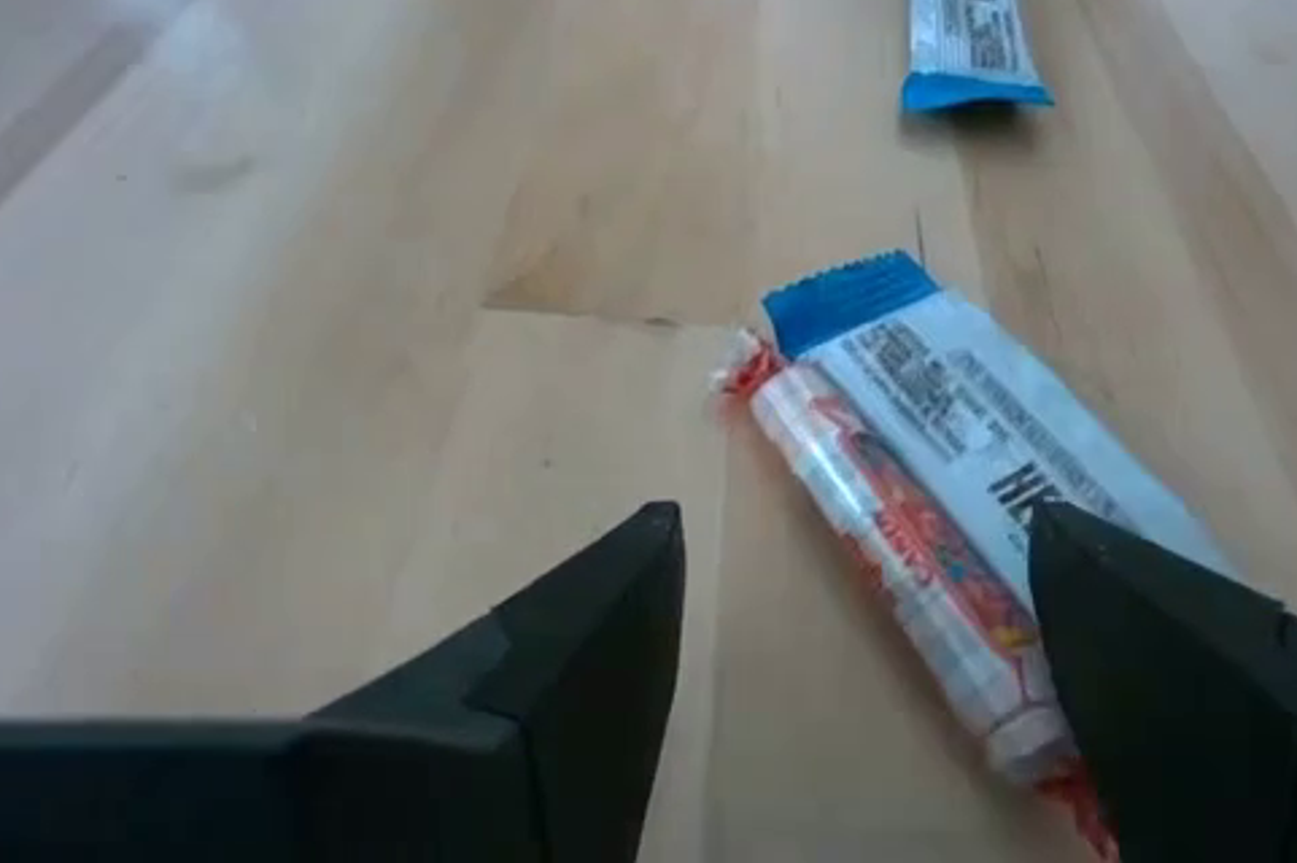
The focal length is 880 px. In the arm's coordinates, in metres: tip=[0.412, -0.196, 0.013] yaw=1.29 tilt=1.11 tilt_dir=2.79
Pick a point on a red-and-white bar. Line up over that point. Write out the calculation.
Red-and-white bar: at (896, 540)
Where the gripper would land: (850, 569)
Offset right in the picture ≈ 0.005 m
Offset up in the picture ≈ 0.003 m
Picture right, in the arm's axes = (cos(yaw), sin(yaw)) = (cos(1.29), sin(1.29)) = (0.277, 0.961)
Picture up, in the arm's axes = (-sin(yaw), cos(yaw)) = (-0.961, 0.277)
Move = offset right * picture right + offset up * picture up = 0.005 * (0.277, 0.961) + 0.003 * (-0.961, 0.277) = (-0.001, 0.006) m
New position = tip + move = (0.412, -0.196) + (-0.001, 0.006) = (0.411, -0.190) m
Length of the move = sqrt((-0.001)^2 + 0.006^2) = 0.006 m
Lined up to begin with (within 0.02 m)? 0.006 < 0.02, so yes
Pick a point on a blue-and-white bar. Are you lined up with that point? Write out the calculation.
Blue-and-white bar: at (993, 432)
Where the gripper would land: (850, 569)
Offset right in the picture ≈ 0.021 m
Offset up in the picture ≈ 0.021 m
Picture right, in the arm's axes = (cos(yaw), sin(yaw)) = (cos(1.29), sin(1.29)) = (0.277, 0.961)
Picture up, in the arm's axes = (-sin(yaw), cos(yaw)) = (-0.961, 0.277)
Move = offset right * picture right + offset up * picture up = 0.021 * (0.277, 0.961) + 0.021 * (-0.961, 0.277) = (-0.014, 0.026) m
New position = tip + move = (0.412, -0.196) + (-0.014, 0.026) = (0.398, -0.170) m
Length of the move = sqrt((-0.014)^2 + 0.026^2) = 0.030 m
Lined up (within 0.02 m)? 0.030 >= 0.02, so no
